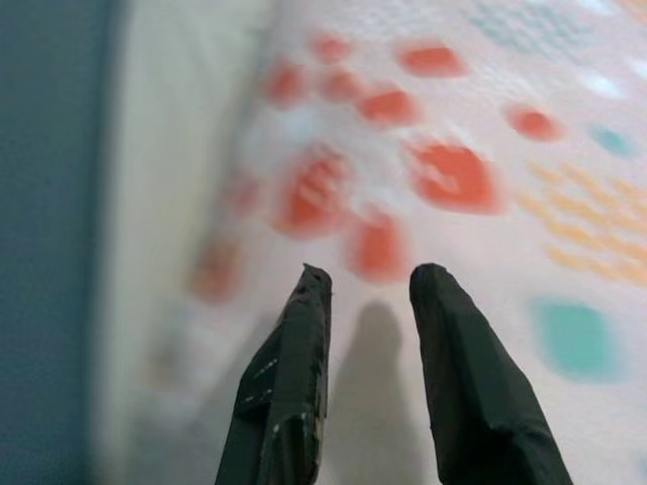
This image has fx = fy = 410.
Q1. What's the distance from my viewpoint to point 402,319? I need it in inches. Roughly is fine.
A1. 5

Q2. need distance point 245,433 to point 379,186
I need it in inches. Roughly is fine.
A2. 5

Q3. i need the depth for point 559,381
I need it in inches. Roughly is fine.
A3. 5

